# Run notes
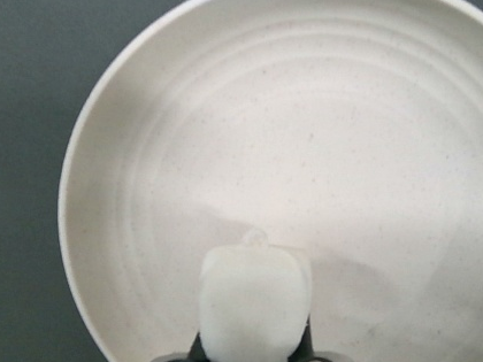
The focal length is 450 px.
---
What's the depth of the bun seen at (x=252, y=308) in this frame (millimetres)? 128mm
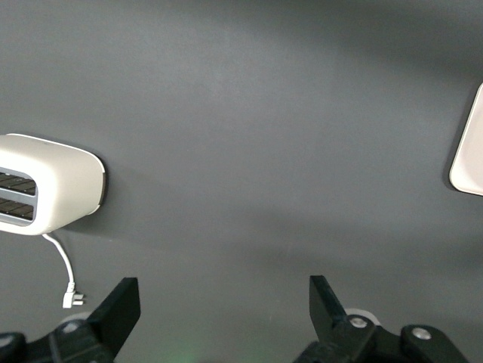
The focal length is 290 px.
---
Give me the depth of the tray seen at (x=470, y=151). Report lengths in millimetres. 555mm
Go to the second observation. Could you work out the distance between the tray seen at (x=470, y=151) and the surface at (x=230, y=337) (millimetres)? 630mm
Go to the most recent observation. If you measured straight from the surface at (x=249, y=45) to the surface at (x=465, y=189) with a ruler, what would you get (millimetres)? 503mm
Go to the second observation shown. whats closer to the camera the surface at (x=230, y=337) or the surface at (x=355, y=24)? the surface at (x=355, y=24)
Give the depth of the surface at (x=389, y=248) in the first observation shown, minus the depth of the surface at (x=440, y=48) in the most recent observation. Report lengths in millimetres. -348mm
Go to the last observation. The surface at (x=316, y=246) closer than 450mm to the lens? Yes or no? no
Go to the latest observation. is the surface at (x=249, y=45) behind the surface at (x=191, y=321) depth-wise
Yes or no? no
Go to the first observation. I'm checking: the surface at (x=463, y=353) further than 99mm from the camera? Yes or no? yes
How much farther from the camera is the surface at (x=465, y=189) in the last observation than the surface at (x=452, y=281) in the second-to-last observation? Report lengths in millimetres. 390mm
